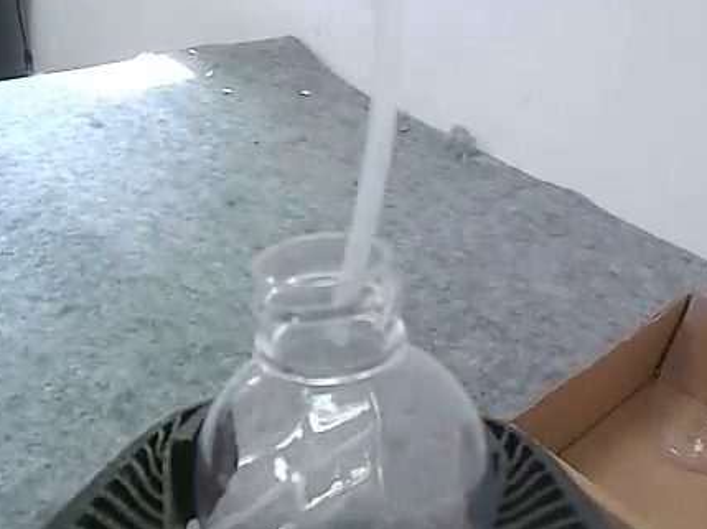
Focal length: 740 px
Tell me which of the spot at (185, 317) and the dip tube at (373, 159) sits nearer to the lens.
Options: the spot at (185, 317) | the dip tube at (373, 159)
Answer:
the spot at (185, 317)
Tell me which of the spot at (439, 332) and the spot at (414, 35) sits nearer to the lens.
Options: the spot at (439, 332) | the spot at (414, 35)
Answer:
the spot at (439, 332)
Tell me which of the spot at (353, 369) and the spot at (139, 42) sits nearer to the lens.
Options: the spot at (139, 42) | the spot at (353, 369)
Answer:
the spot at (353, 369)
